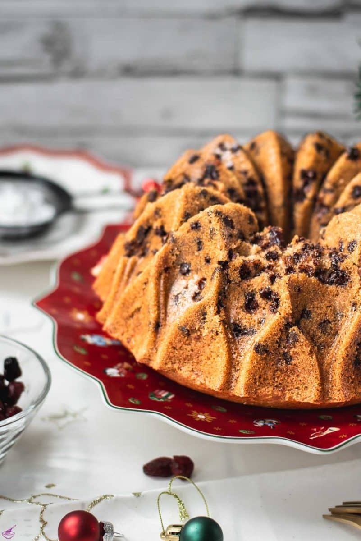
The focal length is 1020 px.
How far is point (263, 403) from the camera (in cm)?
53.1
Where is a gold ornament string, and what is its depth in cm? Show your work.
Location: (179, 501)
Opposite edges: (159, 517), (197, 486)
Size in the image = √((197 − 159)² + (517 − 486)²) = 49 px
Physical size ≈ 2.4 cm
Distance from the camera = focal length × physical size ÷ size in the image = 1020 × 2.4 ÷ 49 = 50.0 cm
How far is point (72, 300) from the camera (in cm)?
63.6
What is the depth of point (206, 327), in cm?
53.5
